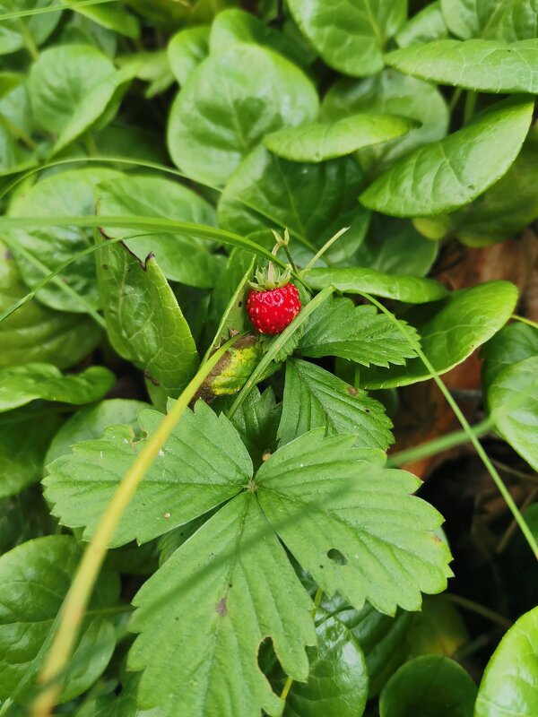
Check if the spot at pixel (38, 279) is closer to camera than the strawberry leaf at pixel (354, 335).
No.
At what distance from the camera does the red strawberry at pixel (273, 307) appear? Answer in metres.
It's 0.215 m away.
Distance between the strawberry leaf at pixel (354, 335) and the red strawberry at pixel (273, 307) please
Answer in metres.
About 0.022 m, straight-line.
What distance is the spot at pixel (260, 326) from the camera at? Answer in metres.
Approximately 0.219 m.
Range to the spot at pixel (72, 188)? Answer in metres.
I'd estimate 0.271 m.
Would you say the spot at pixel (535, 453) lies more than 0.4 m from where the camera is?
No.
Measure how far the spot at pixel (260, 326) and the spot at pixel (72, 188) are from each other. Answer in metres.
Straight line: 0.084 m.
